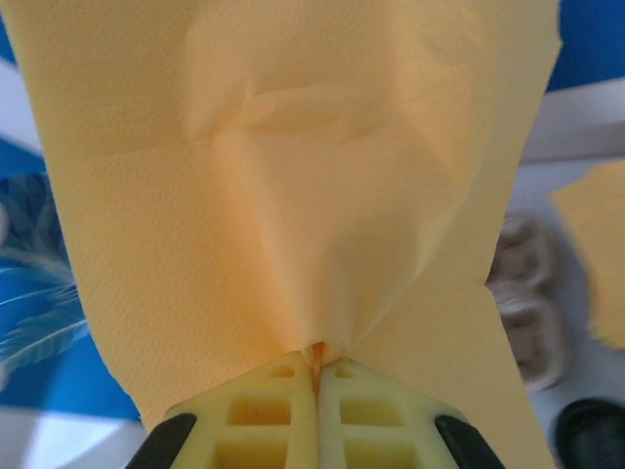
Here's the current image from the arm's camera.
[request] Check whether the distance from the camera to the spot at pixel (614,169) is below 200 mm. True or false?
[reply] false
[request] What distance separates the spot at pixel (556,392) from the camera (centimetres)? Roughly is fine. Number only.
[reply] 44
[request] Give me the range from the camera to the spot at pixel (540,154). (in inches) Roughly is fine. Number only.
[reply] 23
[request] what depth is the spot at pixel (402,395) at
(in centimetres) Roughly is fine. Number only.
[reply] 7
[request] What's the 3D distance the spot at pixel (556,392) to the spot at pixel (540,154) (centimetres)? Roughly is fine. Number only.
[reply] 34
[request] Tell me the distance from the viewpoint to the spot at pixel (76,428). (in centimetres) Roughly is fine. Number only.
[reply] 70
